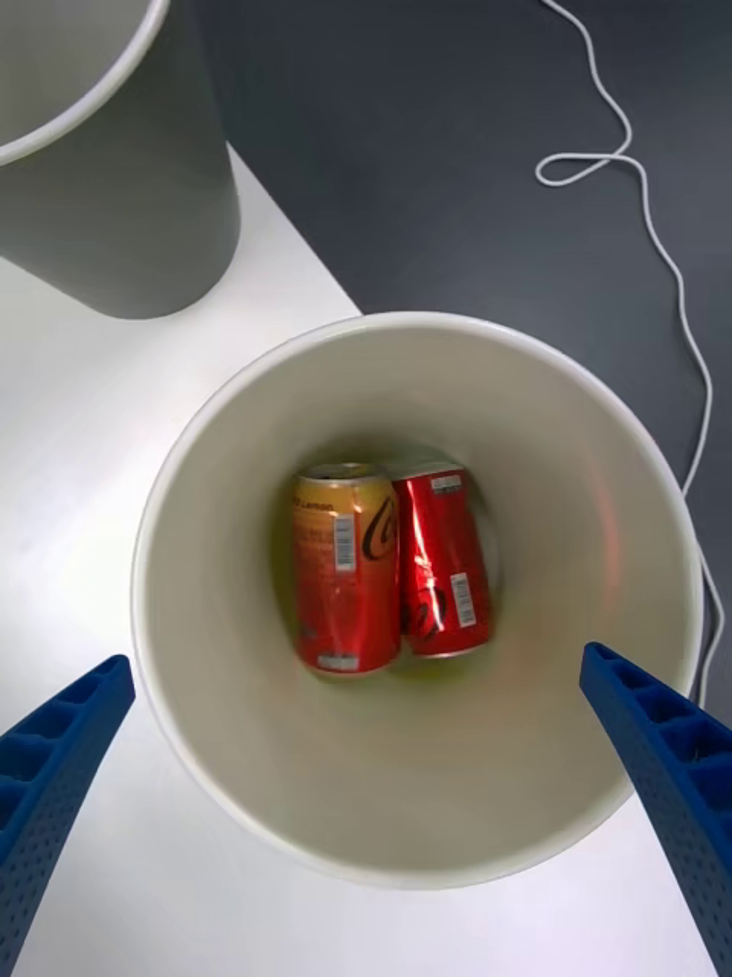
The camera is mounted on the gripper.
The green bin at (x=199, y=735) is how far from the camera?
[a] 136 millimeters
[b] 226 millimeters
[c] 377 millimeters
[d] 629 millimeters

b

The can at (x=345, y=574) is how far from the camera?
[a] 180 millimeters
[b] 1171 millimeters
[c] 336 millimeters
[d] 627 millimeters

c

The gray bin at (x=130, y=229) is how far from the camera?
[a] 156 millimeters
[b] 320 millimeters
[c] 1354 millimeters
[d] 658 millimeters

b

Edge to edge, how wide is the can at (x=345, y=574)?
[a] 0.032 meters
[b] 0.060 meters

b

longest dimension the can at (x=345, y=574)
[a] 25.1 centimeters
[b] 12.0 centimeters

b

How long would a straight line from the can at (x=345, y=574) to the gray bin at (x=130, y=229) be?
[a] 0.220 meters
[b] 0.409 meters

a

